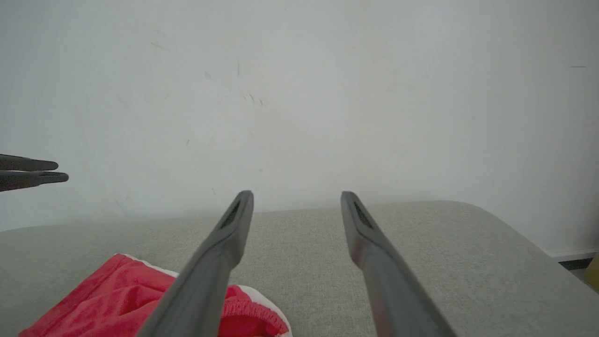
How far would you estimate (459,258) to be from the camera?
29.4 centimetres

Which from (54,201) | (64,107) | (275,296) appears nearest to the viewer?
(275,296)

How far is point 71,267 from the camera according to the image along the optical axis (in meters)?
0.328

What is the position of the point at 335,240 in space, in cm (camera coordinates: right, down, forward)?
(5.6, 10.8, 34.5)

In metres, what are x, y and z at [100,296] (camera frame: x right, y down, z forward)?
(-0.210, 0.137, 0.236)

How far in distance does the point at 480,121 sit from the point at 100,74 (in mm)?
790

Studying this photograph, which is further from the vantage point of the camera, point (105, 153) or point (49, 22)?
point (105, 153)

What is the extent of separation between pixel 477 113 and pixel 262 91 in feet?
1.471

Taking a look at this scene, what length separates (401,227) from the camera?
0.365m

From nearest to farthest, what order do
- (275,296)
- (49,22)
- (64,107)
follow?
(275,296), (49,22), (64,107)

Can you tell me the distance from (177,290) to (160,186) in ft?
1.927

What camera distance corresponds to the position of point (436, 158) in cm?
51.8

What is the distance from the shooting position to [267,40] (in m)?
0.421

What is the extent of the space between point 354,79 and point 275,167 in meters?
0.251

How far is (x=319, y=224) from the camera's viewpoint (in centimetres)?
38.8

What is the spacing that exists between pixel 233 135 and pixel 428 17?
0.437 metres

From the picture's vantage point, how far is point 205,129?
0.496 m

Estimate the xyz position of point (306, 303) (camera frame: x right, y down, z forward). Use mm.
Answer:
(9, 147, 249)

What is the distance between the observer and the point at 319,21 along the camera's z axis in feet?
1.342

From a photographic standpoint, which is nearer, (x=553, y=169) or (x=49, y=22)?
(x=49, y=22)

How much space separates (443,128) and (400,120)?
0.318ft

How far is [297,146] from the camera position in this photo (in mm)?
511

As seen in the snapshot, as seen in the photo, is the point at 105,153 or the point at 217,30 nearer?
the point at 217,30
